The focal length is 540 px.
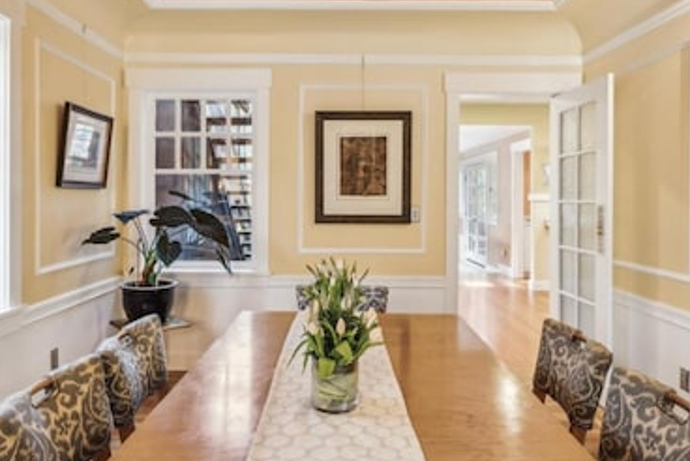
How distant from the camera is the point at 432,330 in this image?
2.31m

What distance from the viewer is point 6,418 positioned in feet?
3.82

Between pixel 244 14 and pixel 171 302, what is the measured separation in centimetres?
197

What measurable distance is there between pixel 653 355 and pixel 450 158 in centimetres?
174

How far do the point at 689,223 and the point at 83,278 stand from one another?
341cm

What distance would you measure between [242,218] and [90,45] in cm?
153

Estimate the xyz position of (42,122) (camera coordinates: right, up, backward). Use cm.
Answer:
(-160, 57, -276)

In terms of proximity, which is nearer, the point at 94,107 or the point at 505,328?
the point at 94,107

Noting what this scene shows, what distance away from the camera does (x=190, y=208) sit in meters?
3.56

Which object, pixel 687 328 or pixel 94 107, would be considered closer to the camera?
pixel 687 328

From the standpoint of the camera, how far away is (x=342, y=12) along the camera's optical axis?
349 cm

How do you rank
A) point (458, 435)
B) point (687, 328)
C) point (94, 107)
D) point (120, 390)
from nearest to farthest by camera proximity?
point (458, 435), point (120, 390), point (687, 328), point (94, 107)

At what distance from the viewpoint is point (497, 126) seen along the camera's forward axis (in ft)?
25.2

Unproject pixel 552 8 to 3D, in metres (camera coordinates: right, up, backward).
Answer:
(1.35, 1.45, -3.48)

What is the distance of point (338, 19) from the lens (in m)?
3.59

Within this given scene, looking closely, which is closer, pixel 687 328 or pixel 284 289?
pixel 687 328

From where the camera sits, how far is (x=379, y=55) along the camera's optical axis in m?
3.81

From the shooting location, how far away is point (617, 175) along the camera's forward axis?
11.1 feet

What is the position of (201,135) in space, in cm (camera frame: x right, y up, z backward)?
(-107, 71, -394)

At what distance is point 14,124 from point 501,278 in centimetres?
764

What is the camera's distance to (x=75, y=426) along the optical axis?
4.65 ft

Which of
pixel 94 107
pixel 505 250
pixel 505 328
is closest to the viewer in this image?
pixel 94 107

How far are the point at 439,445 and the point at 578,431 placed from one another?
2.10 ft
